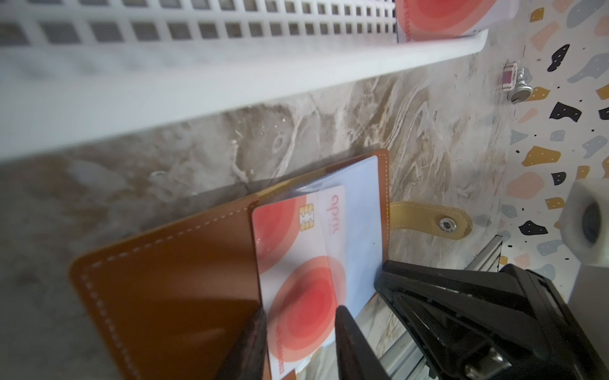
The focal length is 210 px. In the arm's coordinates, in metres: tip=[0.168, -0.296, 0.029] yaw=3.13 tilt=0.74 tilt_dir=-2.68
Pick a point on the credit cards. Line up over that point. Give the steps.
Credit cards: pixel (297, 250)
Spot straight below the gripper: (284, 310)
Offset right in the picture ≈ 0.008 m
Offset up in the picture ≈ 0.026 m
Picture right, in the arm's axes = (cos(yaw), sin(yaw)) = (cos(3.13), sin(3.13)) = (-1.000, 0.012)
Picture up, in the arm's axes = (-sin(yaw), cos(yaw)) = (-0.012, -1.000)
Move = offset right × picture right + offset up × picture up = 0.008 × (-1.000, 0.012) + 0.026 × (-0.012, -1.000) = (-0.008, -0.026) m
Goal = tip + move = (0.168, -0.296) + (-0.008, -0.026) = (0.160, -0.322) m
Distance to move = √((-0.008)² + (-0.026)²) = 0.027 m
Lined up before the move (within 0.02 m)? 0.027 ≥ 0.02, so no
